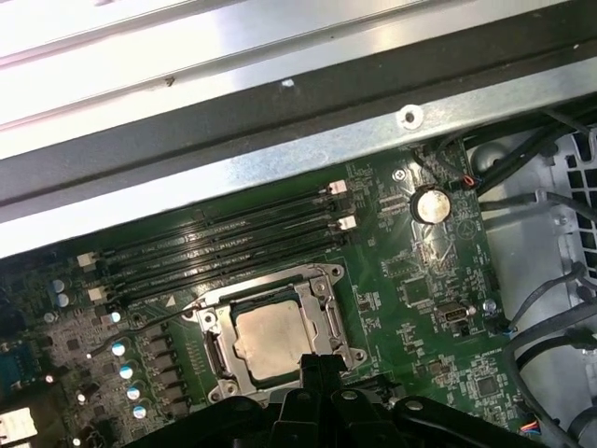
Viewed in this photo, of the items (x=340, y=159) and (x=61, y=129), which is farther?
(x=61, y=129)

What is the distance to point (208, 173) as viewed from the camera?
7.4 centimetres

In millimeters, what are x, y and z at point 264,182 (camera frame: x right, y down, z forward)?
(-7, -10, 76)

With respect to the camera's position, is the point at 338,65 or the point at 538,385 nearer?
the point at 338,65

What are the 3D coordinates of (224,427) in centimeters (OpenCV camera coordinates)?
(-2.0, 5.6, 10.3)

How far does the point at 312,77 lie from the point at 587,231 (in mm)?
244

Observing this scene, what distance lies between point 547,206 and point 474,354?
110mm

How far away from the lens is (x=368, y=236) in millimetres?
229

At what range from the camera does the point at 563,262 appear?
24.9 centimetres

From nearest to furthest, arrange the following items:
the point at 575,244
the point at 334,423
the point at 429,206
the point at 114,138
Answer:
the point at 114,138, the point at 334,423, the point at 429,206, the point at 575,244

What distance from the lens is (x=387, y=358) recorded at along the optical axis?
23.5 cm

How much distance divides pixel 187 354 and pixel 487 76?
21.9 cm

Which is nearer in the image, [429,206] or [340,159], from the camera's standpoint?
[340,159]

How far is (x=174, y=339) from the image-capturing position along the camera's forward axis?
23.1cm

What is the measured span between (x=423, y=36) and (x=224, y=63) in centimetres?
13.4

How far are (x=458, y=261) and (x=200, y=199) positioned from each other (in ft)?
0.656

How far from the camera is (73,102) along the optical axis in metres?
0.240

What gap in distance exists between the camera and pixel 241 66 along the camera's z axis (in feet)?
0.802

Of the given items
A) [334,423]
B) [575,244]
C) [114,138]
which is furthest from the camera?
[575,244]

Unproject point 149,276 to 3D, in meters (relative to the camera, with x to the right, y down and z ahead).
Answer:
(-0.090, 0.029, 0.225)

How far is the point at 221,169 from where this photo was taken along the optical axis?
0.075 meters

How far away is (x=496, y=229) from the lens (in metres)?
0.246

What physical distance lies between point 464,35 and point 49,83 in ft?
0.855
